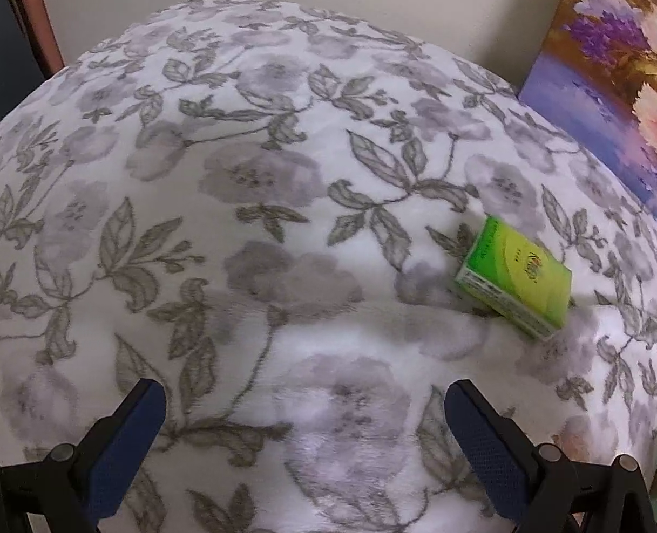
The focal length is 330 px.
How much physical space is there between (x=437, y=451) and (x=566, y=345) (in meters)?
0.11

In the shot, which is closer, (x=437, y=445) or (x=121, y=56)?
(x=437, y=445)

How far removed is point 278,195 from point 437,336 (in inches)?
4.65

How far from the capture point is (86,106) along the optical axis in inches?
8.98

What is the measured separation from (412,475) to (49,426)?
19.0cm

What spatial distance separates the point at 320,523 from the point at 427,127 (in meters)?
0.26

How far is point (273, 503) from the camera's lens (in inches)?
4.63

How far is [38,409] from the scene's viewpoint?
117mm

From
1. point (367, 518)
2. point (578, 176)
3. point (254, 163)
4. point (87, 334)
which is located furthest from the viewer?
point (578, 176)

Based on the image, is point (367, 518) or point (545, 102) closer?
point (367, 518)

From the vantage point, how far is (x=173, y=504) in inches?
4.35

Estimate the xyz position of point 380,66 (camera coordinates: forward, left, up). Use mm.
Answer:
(271, -52, 191)

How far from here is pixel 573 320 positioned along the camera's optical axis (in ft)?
0.55

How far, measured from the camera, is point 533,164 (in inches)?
9.19

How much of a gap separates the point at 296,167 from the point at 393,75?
0.15 metres

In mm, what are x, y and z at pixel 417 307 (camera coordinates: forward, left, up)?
(164, -45, -20)

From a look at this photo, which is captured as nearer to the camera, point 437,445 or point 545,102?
point 437,445

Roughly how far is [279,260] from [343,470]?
0.11 m

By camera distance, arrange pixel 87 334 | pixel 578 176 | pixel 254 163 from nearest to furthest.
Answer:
1. pixel 87 334
2. pixel 254 163
3. pixel 578 176

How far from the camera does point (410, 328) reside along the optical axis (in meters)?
0.16

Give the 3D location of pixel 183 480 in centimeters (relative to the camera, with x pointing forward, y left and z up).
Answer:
(11.7, 6.5, -9.7)

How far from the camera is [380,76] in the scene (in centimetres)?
26.2

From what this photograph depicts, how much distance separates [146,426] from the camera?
0.08 metres
